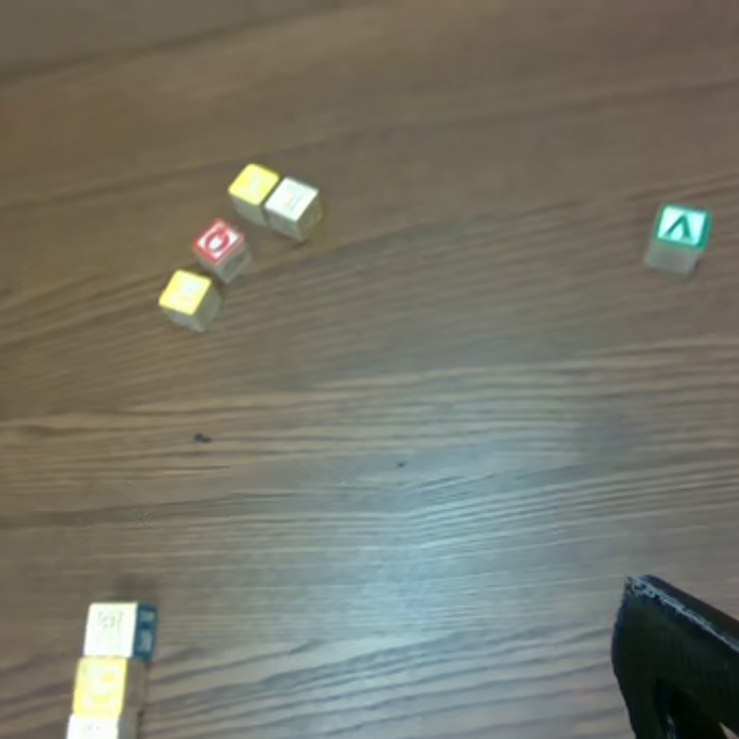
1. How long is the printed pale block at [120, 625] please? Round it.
4 cm.
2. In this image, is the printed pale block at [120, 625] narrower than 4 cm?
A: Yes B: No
A
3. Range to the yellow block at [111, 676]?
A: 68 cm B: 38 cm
B
